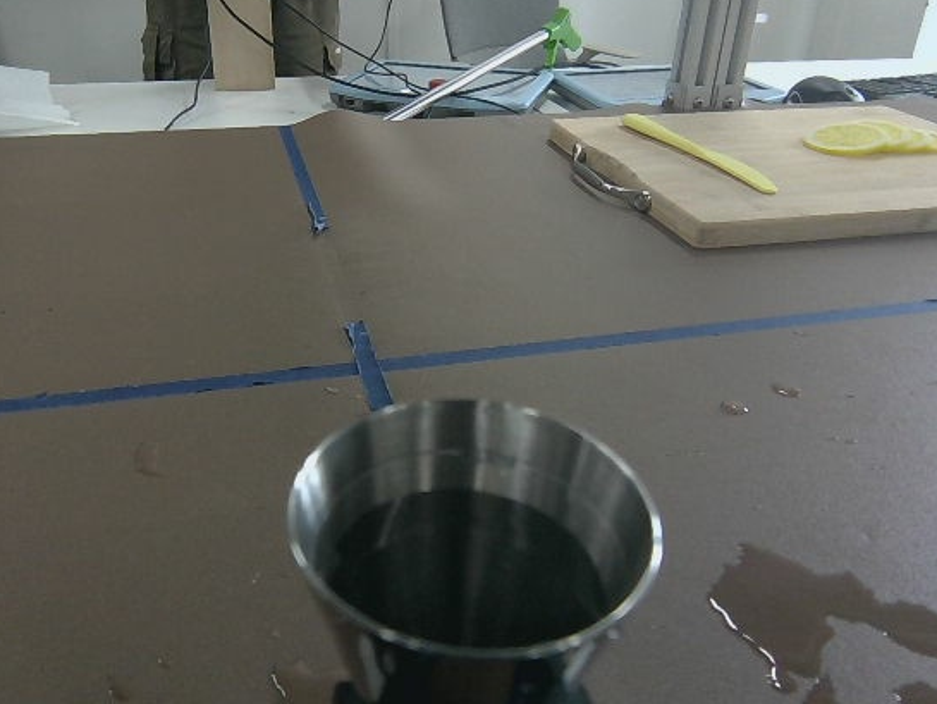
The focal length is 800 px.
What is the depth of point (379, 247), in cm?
47.1
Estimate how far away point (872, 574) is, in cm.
25.1
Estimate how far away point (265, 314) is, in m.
0.397
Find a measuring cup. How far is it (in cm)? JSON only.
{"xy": [473, 539], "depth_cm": 14.7}
